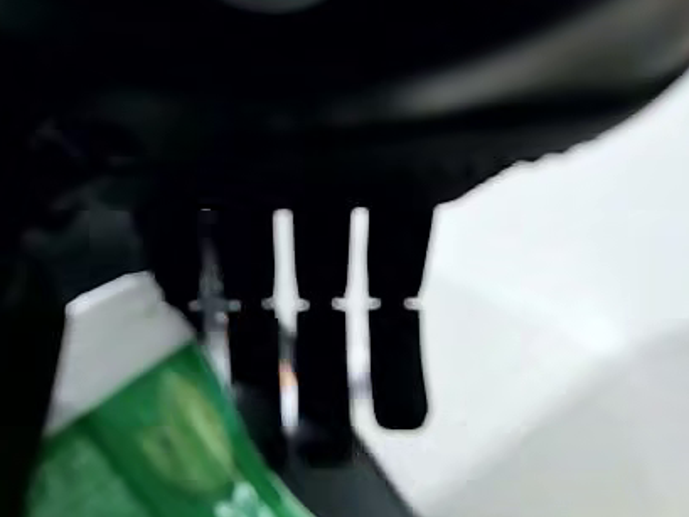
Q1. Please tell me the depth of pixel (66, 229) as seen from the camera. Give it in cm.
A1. 7.2 cm

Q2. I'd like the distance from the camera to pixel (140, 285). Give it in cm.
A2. 7.2 cm

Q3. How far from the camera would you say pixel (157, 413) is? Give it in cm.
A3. 6.3 cm

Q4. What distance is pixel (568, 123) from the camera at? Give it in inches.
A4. 2.6 in

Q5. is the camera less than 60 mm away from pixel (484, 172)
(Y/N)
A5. N

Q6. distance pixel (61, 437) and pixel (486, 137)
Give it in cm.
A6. 6.4 cm

